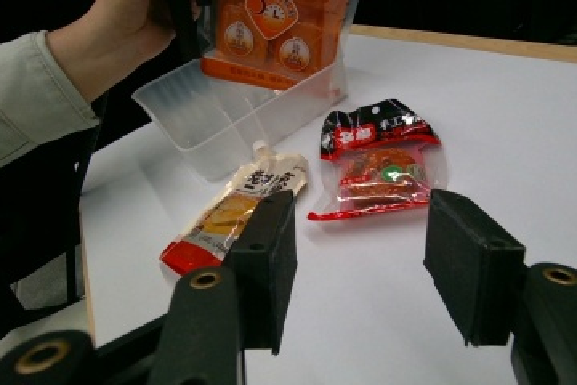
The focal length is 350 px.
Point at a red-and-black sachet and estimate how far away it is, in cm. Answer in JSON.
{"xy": [379, 161], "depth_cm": 29.8}
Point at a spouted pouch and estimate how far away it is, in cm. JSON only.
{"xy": [234, 212], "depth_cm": 30.8}
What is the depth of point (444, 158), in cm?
31.0
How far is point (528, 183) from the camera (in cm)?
26.2
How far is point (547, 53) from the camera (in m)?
0.416
